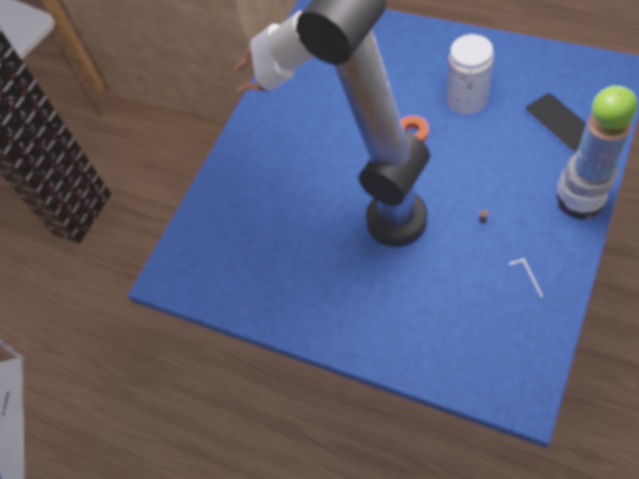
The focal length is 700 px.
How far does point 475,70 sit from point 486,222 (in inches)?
11.39

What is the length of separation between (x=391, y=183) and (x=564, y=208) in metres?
0.36

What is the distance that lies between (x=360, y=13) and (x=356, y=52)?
58mm

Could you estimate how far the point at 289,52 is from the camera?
3.643ft

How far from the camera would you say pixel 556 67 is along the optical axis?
1.48 metres

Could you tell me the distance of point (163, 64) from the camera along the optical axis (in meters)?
2.45

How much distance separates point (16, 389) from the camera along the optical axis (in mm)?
2132

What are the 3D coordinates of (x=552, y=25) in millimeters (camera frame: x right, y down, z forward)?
(866, -795, 2653)

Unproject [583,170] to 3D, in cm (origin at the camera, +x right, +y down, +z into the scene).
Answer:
(44.5, -11.5, 119.0)

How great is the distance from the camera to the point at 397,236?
1279 millimetres

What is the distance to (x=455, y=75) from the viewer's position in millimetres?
1369

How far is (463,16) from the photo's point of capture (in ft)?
8.97

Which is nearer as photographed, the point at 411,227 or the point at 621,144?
the point at 621,144

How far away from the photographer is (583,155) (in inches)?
45.94

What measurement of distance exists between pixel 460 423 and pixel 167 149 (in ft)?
4.70
